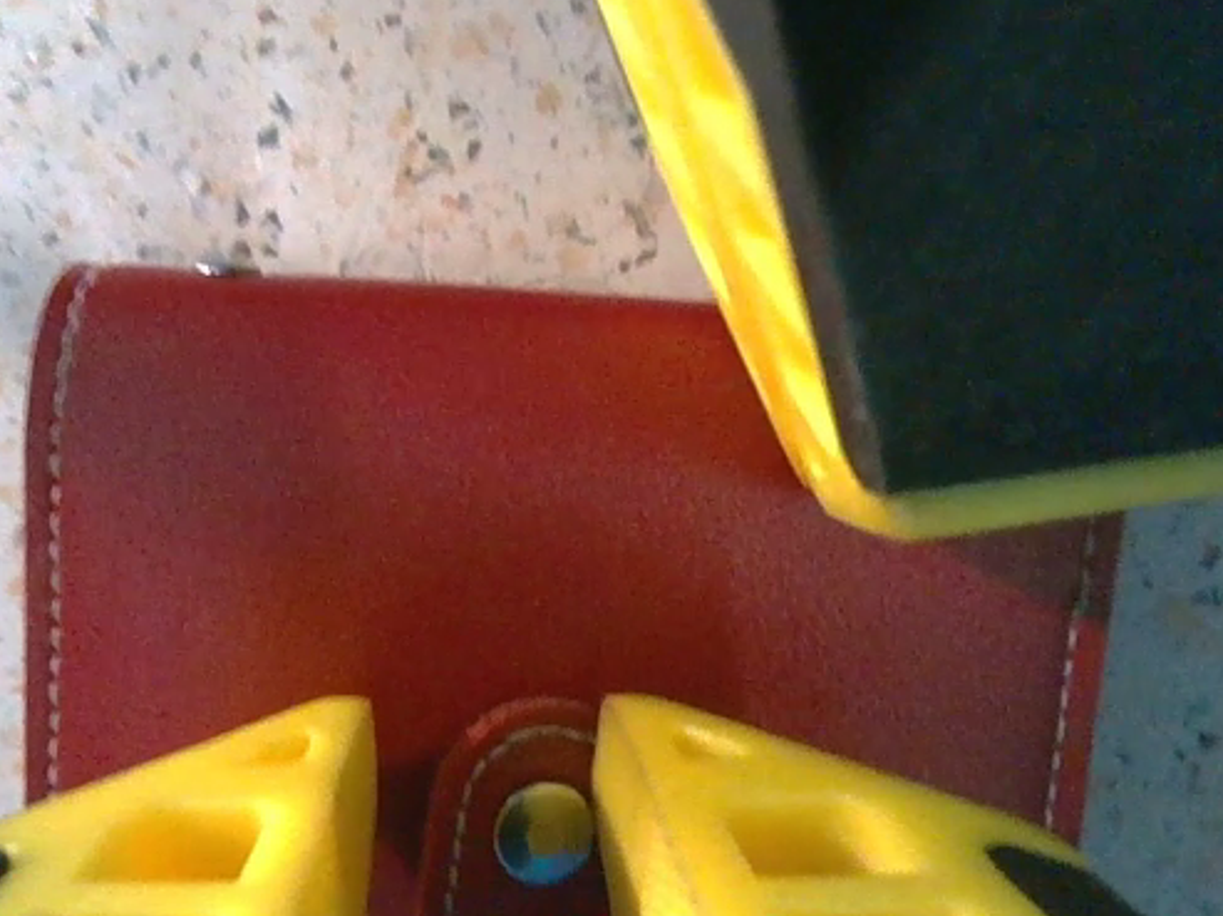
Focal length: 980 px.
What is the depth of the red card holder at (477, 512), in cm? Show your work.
Physical size ≈ 10.9 cm
Opposite edges: (26, 605), (1100, 673)
Size in pixels = √((1100 − 26)² + (673 − 605)²) = 1076 px
Depth = focal length × physical size ÷ size in pixels = 980 × 10.9 ÷ 1076 = 9.9 cm
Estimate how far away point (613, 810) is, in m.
0.085
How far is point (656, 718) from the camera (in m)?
0.083
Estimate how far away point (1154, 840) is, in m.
0.106
